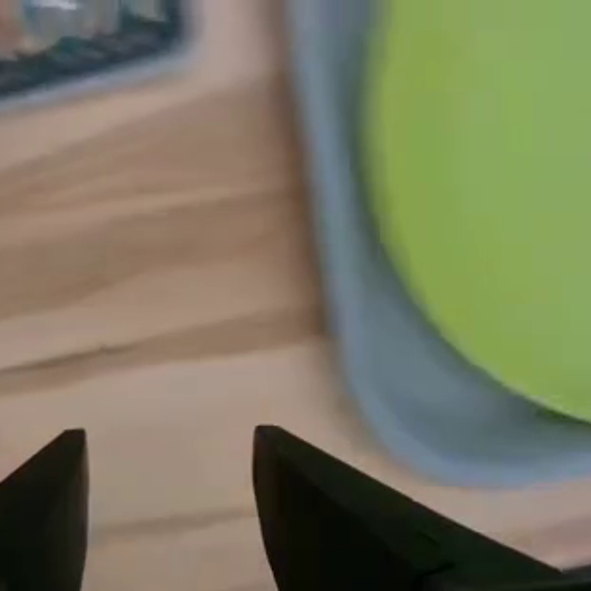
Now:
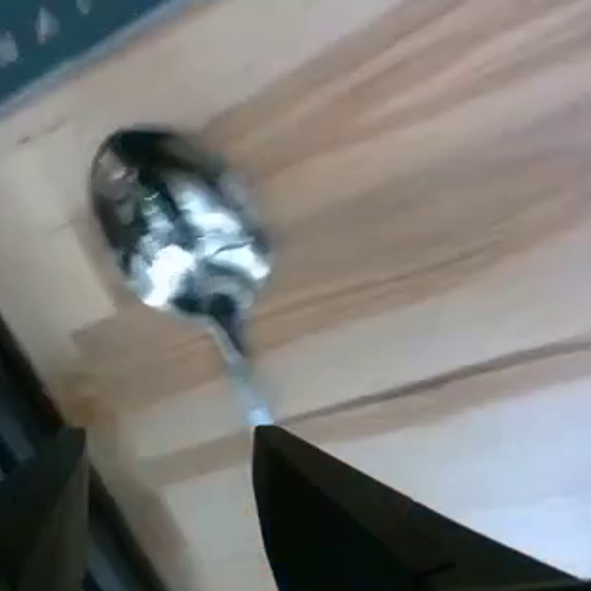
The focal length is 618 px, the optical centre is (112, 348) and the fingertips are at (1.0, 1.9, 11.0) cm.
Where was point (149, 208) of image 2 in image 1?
out of view
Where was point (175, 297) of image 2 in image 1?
out of view
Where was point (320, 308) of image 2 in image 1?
[2, 305]
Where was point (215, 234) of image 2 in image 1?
out of view
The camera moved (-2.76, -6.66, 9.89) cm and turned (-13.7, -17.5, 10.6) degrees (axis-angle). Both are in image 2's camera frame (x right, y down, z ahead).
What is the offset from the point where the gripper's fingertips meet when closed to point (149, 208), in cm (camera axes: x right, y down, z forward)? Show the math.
Match in image 1: out of view, so can't triangulate
Estimated depth ≈ 13.9 cm
Right of the camera = (x − centre x) × depth ÷ focal length = (149 − 112) × 13.9 ÷ 618 = 0.8 cm
Down from the camera = (y − centre y) × depth ÷ focal length = (208 − 348) × 13.9 ÷ 618 = -3.1 cm
From the fingertips = (right, down, depth) − fingertips = (0.8, -3.1, 13.9) − (1.0, 1.9, 11.0) = (-0.2, -5.0, 2.9) cm
Would the fingertips close on that exact spot? no
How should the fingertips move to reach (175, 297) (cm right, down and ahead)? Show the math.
Match in image 1: out of view, so can't triangulate
Estimated depth ≈ 14.8 cm
Right of the camera = (x − centre x) × depth ÷ focal length = (175 − 112) × 14.8 ÷ 618 = 1.5 cm
Down from the camera = (y − centre y) × depth ÷ focal length = (297 − 348) × 14.8 ÷ 618 = -1.2 cm
From the fingertips = (right, down, depth) − fingertips = (1.5, -1.2, 14.8) − (1.0, 1.9, 11.0) = (0.5, -3.1, 3.8) cm
Would the fingertips close on that exact spot? no
